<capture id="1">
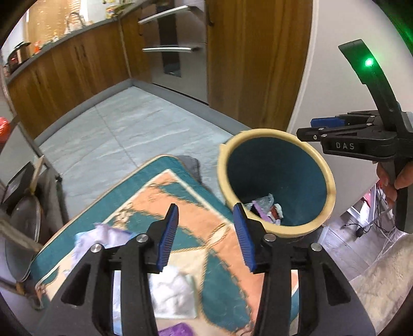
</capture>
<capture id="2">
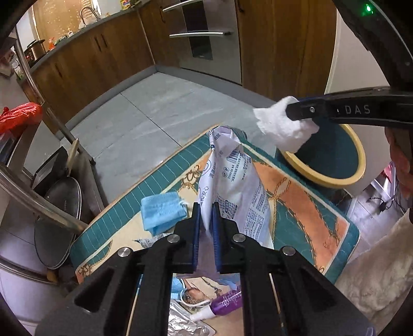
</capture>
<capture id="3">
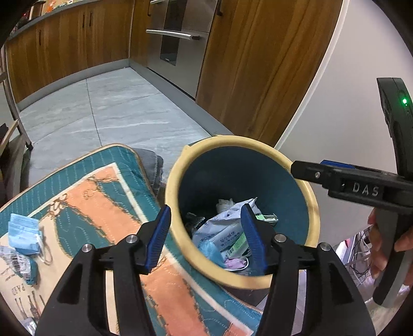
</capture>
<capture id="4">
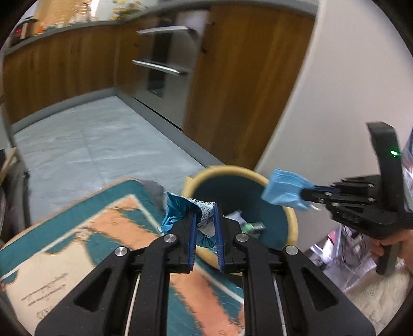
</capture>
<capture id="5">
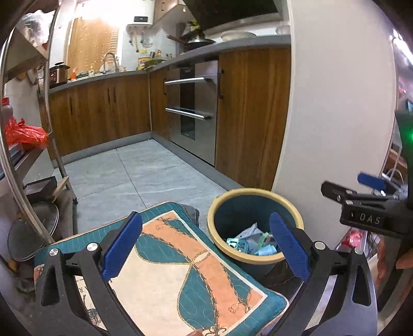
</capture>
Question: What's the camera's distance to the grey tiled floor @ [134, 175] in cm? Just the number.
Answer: 103.8

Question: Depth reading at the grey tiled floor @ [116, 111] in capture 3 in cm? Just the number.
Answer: 69.9

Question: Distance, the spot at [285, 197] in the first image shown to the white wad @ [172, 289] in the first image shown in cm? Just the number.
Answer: 40.7

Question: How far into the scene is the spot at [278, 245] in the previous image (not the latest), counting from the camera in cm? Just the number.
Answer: 30.0

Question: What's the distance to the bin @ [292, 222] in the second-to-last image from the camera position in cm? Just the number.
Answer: 30.1

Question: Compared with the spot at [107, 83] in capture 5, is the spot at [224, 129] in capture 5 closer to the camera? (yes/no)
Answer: yes

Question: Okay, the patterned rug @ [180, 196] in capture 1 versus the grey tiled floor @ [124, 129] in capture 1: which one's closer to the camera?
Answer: patterned rug

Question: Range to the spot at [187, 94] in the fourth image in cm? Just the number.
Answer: 65.7

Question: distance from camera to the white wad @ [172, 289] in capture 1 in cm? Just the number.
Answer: 14.4

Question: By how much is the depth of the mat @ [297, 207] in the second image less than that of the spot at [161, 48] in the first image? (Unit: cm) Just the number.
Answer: 40.2

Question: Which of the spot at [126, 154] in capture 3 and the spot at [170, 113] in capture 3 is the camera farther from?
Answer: spot at [170, 113] in capture 3

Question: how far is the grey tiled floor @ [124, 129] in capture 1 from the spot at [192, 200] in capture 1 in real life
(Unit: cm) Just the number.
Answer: 78.6

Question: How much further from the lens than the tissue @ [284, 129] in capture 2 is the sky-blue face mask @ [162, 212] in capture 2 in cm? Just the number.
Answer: 10.0

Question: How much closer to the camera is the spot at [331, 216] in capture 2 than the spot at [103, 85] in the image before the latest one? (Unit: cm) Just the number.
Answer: 90.4

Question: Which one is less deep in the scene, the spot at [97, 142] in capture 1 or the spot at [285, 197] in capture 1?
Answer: spot at [285, 197] in capture 1

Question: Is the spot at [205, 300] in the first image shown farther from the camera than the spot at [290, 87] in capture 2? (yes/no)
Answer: no

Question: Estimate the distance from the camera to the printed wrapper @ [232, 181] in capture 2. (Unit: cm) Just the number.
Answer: 14.4

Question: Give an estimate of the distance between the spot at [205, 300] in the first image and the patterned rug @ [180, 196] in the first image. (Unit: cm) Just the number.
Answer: 18.5

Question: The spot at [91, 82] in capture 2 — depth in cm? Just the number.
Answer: 98.0

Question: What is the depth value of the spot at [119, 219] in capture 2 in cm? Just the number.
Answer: 28.0

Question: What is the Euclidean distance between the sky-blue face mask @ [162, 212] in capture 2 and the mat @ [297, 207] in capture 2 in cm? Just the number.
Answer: 23.4

